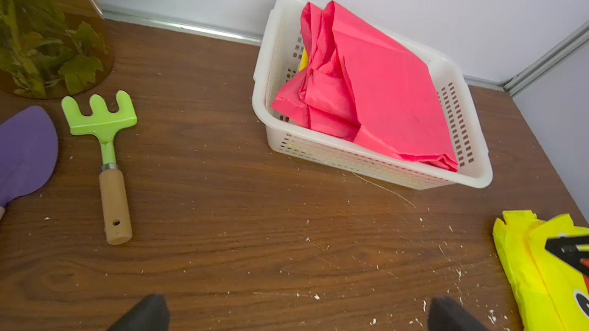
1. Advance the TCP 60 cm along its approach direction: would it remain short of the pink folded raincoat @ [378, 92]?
No
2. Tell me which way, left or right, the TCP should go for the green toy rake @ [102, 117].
left
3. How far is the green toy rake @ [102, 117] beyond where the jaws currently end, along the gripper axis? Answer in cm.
25.3
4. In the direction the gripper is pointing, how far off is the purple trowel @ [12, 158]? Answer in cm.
19.6
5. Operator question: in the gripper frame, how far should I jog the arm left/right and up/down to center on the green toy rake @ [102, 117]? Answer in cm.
25.0 to the left, 3.0 down
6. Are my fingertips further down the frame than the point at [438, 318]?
No
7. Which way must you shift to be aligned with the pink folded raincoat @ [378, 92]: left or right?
right
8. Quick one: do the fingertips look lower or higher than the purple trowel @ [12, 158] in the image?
Lower
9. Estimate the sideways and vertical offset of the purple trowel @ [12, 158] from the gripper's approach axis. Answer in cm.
32.1 to the left, 5.4 down
